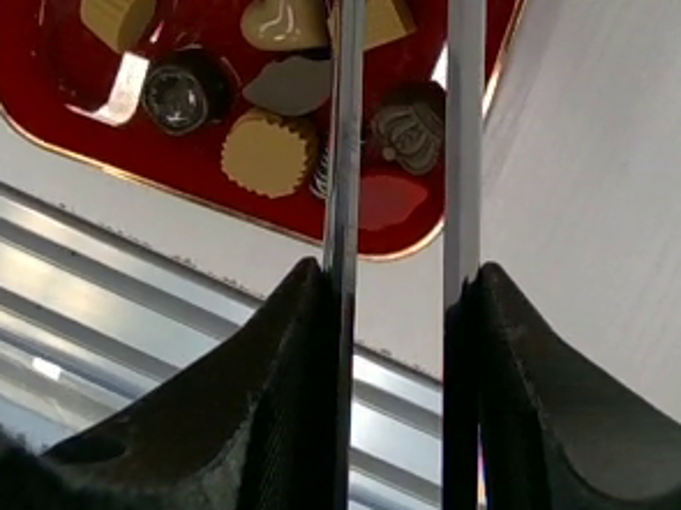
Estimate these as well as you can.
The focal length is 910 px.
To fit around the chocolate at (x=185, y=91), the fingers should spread 0.03 m.
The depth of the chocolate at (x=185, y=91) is 0.30 m.
